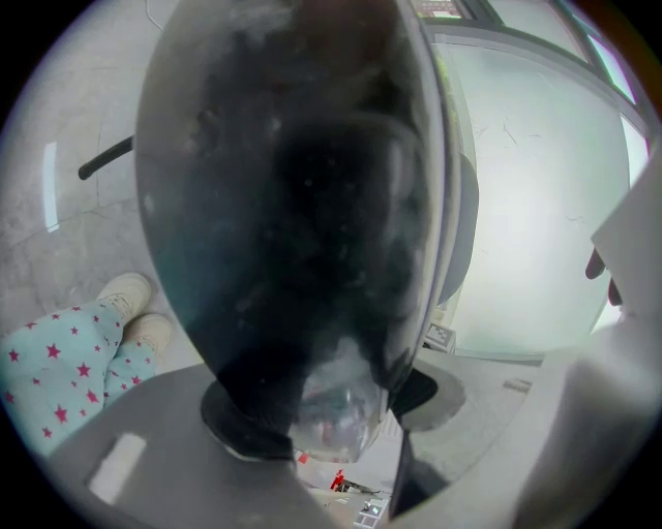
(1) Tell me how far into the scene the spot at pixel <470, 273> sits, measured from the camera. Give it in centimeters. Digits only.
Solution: 57.4
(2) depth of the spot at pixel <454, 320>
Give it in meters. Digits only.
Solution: 0.672
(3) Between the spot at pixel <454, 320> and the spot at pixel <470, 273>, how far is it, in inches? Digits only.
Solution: 10.8
